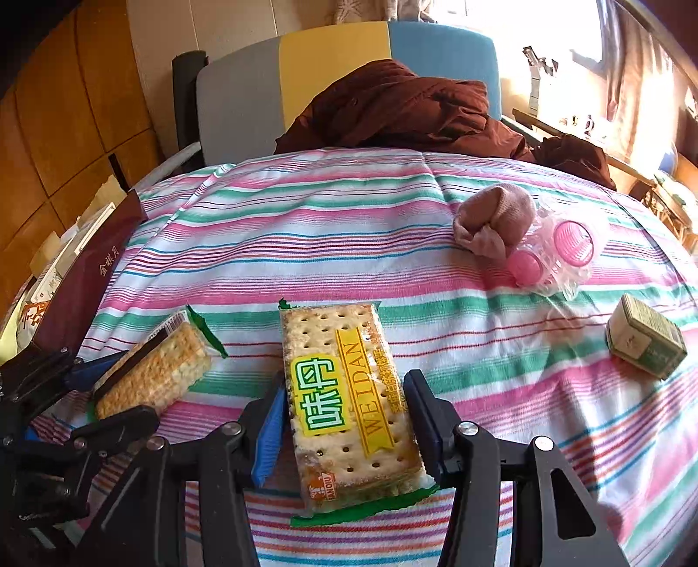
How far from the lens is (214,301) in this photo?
168 mm

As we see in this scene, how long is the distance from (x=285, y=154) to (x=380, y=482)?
1.416 feet

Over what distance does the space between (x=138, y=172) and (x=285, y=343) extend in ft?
4.819

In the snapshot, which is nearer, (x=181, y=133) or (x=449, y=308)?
(x=449, y=308)

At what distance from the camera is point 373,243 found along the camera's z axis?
19.6 cm

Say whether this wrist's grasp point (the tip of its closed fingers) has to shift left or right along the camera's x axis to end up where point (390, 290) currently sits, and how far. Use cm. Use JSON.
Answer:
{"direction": "right", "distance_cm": 2.5}

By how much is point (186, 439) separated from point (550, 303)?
0.763 ft

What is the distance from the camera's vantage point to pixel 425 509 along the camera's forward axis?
82 millimetres

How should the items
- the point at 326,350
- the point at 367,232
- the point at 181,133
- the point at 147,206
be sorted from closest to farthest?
1. the point at 326,350
2. the point at 367,232
3. the point at 147,206
4. the point at 181,133

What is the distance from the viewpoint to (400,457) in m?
0.085

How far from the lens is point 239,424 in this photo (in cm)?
7.8

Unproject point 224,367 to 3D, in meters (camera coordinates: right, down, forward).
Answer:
(-0.068, 0.033, 0.134)

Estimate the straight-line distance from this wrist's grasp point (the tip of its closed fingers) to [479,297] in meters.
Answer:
0.095

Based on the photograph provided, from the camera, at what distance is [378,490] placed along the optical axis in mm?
81

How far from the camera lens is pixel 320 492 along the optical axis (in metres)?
0.076

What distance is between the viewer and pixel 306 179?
0.945 ft

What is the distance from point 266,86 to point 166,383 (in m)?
0.993

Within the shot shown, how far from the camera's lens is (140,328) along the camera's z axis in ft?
0.516

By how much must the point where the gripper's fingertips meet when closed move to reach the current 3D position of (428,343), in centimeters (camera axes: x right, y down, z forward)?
(4.1, -1.7, 0.7)

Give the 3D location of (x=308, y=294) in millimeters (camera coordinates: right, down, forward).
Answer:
(-25, -7, 167)

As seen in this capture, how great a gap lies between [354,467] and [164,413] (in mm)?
109

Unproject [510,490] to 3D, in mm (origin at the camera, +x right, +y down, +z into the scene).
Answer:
(70, 79, 79)

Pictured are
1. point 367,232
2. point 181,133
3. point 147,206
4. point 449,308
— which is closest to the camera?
point 449,308

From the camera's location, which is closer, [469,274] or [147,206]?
[469,274]

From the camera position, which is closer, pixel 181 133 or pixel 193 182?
pixel 193 182

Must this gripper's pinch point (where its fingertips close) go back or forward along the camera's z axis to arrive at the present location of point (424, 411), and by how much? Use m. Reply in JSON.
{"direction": "back", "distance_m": 0.041}

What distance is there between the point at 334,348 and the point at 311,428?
0.038 metres
